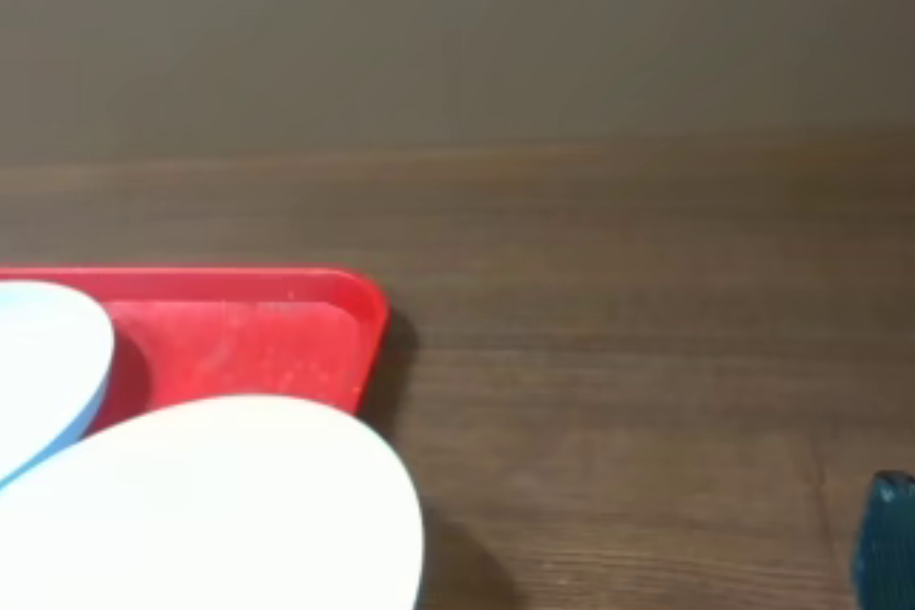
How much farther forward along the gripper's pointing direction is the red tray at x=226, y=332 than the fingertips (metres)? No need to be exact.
About 0.31 m along the axis.
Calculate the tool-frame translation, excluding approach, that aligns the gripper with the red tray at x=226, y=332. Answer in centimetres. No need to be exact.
Move 9 cm to the left and 19 cm down.
